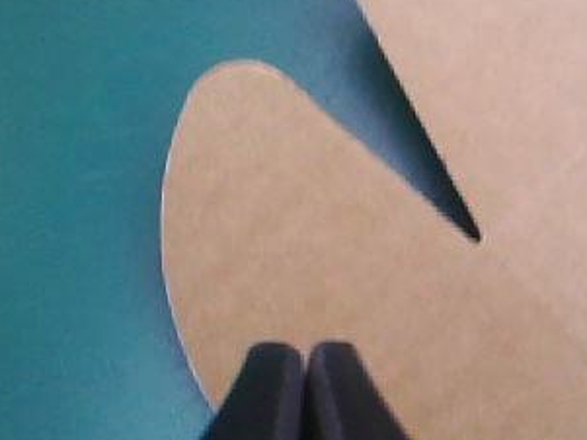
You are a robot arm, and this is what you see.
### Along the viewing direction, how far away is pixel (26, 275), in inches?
12.6

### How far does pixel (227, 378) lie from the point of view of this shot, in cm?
29.6

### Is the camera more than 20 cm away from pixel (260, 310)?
yes

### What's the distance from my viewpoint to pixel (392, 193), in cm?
28.3

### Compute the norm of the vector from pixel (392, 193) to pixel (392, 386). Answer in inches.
2.2

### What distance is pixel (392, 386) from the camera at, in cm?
27.2

